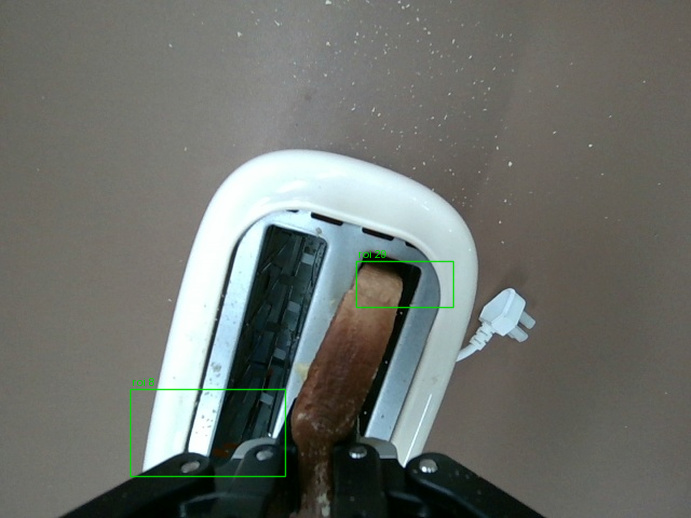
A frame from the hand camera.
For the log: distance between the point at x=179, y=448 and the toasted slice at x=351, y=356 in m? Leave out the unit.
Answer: 0.112
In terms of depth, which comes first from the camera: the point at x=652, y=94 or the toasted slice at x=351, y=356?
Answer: toasted slice at x=351, y=356
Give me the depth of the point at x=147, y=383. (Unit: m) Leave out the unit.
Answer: 0.355
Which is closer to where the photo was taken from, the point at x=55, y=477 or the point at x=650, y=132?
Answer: point at x=650, y=132
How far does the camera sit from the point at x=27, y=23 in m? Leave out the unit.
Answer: 0.292
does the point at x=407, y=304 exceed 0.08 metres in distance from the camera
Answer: Yes.
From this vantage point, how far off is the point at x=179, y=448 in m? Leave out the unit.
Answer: 0.189
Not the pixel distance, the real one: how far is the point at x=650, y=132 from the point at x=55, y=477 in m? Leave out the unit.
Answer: 0.580
